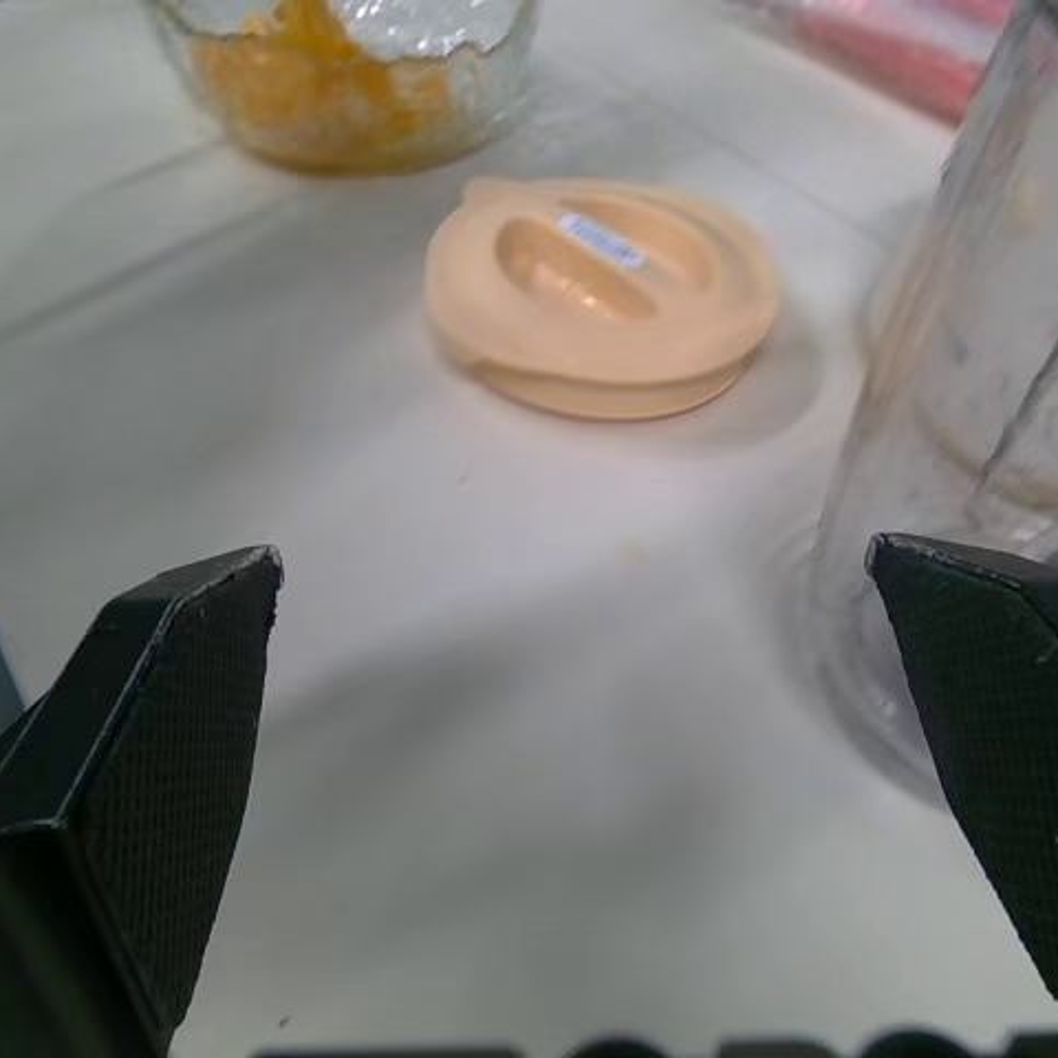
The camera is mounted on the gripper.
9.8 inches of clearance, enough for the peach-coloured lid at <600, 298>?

Yes.

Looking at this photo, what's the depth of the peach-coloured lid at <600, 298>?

32.8 centimetres.

